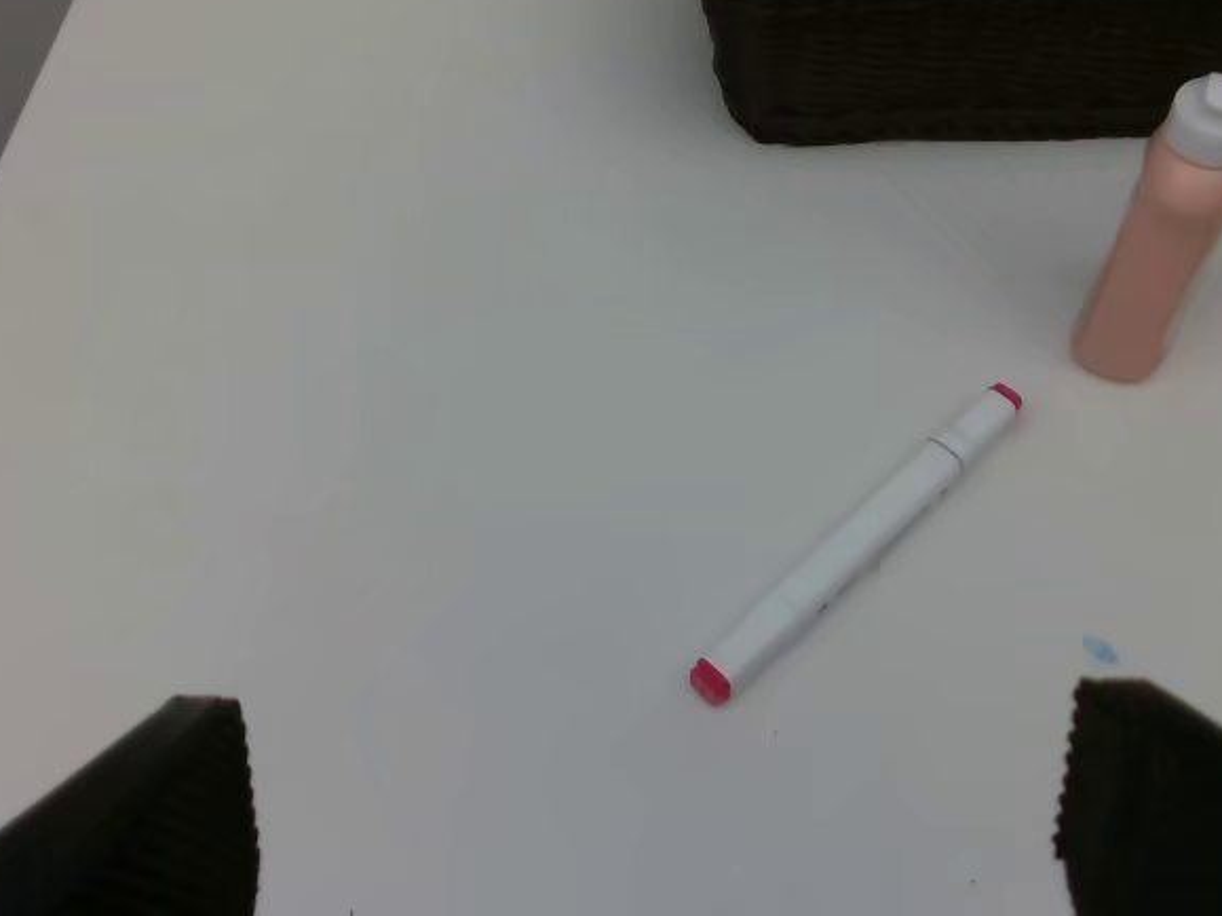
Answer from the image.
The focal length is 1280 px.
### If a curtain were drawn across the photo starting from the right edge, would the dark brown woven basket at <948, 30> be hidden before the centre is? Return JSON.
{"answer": "yes"}

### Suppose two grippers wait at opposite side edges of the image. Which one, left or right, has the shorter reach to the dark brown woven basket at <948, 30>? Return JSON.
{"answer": "right"}

